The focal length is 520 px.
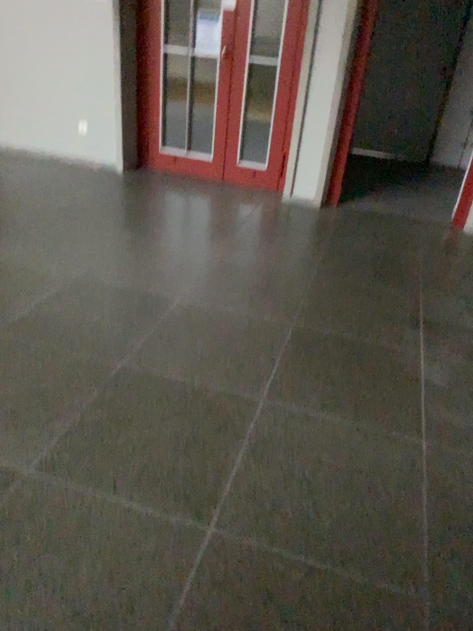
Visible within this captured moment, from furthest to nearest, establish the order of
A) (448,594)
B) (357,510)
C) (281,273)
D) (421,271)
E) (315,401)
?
1. (421,271)
2. (281,273)
3. (315,401)
4. (357,510)
5. (448,594)

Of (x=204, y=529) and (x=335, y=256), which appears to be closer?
(x=204, y=529)

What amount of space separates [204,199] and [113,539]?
10.8 ft

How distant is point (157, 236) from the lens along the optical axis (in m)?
3.64

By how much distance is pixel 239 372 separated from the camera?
2.39m

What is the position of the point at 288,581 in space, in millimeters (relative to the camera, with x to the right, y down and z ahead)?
(156, 807, 1535)

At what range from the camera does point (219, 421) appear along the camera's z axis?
6.89 feet

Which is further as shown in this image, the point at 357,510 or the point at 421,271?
the point at 421,271

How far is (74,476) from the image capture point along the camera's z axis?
179 centimetres

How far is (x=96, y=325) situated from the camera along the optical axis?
2.61m

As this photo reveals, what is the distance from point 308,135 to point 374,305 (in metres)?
1.95

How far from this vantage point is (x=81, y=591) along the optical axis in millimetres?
1451

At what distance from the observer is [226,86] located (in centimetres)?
461

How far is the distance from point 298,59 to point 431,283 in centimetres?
222

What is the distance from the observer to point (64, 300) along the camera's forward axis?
278 cm

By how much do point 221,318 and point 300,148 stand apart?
7.67 ft

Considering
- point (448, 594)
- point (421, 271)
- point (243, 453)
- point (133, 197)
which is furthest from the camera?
point (133, 197)

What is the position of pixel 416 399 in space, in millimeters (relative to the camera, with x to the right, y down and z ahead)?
(816, 409, 2344)

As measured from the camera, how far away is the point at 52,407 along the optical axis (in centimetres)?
208

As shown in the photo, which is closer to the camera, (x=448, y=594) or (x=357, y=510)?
(x=448, y=594)

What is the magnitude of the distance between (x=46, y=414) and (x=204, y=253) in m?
1.70

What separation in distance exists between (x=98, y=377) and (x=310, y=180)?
2911 mm

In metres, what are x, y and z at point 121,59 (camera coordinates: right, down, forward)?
(-1.01, -2.20, 4.59)
